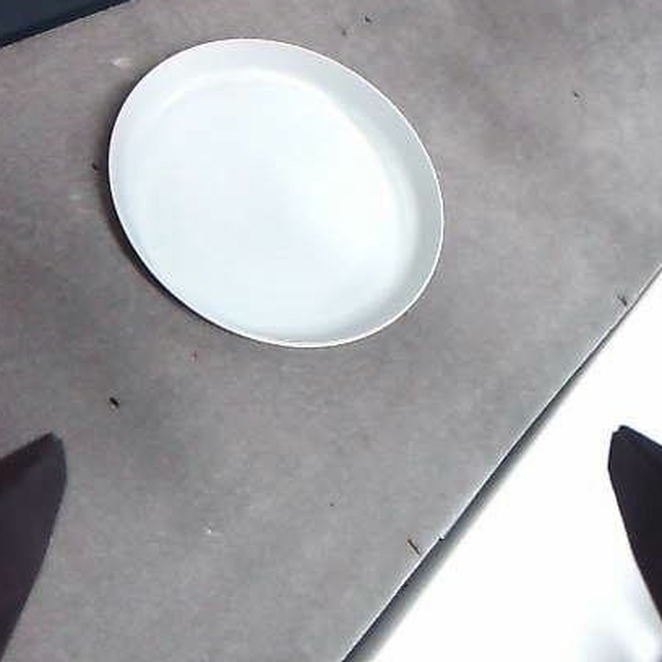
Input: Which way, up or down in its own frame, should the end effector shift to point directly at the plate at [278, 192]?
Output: down
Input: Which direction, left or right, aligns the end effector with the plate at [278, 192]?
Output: left
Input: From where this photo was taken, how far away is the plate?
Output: ~411mm
